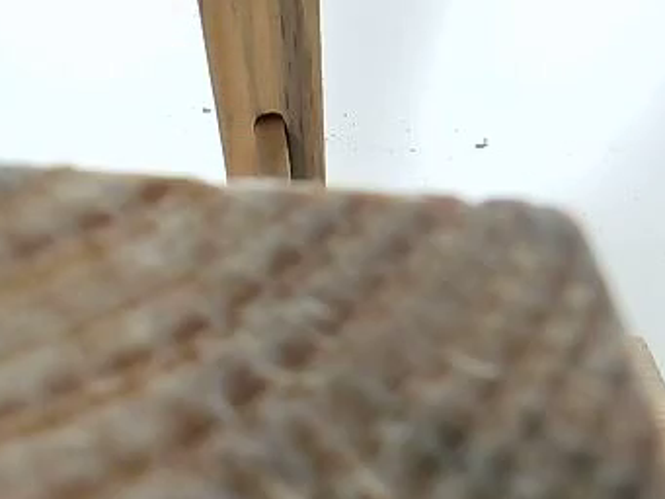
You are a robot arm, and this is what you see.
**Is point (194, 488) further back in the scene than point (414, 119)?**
Nope.

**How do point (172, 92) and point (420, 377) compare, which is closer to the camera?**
Point (420, 377).

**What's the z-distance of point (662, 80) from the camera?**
22.2 in.

